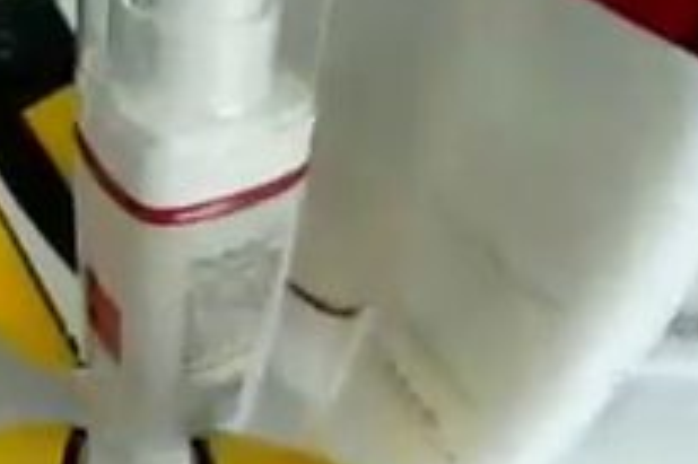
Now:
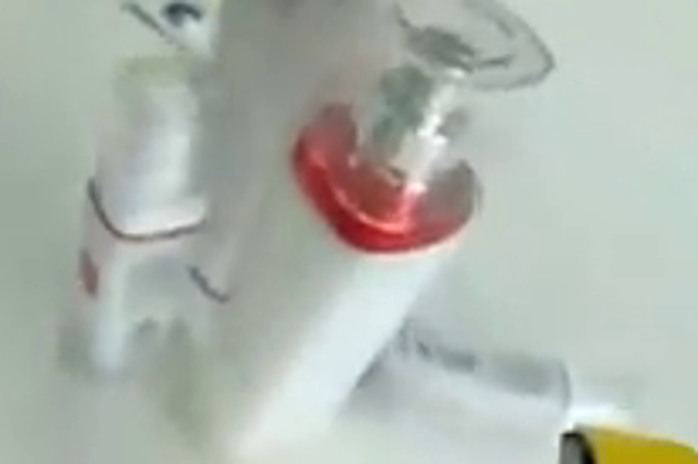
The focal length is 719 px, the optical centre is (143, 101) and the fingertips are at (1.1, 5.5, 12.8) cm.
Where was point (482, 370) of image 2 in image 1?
out of view
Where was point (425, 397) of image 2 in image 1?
[655, 391]
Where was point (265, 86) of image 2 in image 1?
out of view
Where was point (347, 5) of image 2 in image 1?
out of view
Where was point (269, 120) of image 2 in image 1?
out of view
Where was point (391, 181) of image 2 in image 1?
out of view
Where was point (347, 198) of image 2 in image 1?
out of view
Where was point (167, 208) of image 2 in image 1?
[235, 132]
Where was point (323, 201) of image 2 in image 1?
out of view
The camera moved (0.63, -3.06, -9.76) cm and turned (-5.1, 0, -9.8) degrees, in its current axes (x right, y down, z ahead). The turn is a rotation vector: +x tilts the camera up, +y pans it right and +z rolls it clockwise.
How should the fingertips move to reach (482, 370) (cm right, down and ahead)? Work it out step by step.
In image 1: out of view, so can't triangulate
Depth by eye ≈ 23.0 cm
Right of the camera ≈ 12.4 cm
Down from the camera ≈ 9.9 cm
Offset = (right, down, depth) - fingertips = (12.4, 9.9, 23.0) - (1.1, 5.5, 12.8) = (11.3, 4.4, 10.2) cm
Is that point where the fingertips would close? no
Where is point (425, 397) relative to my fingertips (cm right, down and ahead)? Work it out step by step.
In image 1: (655, 391)
Lens distortion: too large to triangulate
Depth by eye ≈ 23.7 cm
Right of the camera ≈ 10.5 cm
Down from the camera ≈ 11.1 cm
Offset = (right, down, depth) - fingertips = (10.5, 11.1, 23.7) - (1.1, 5.5, 12.8) = (9.4, 5.6, 10.9) cm
Is that point where the fingertips would close? no
